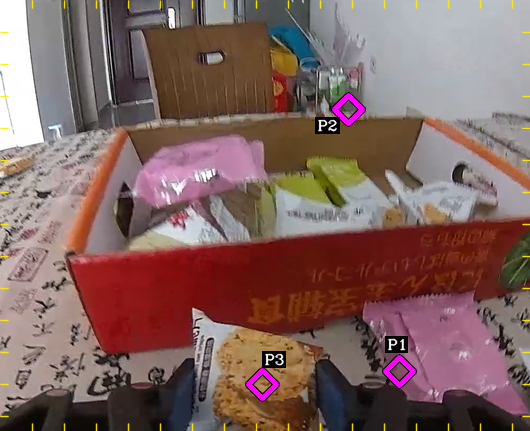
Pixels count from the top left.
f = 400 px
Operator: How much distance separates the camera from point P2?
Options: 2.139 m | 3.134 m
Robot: 2.139 m
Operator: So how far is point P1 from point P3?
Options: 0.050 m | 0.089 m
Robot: 0.089 m
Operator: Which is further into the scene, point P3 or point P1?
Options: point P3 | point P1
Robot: point P1
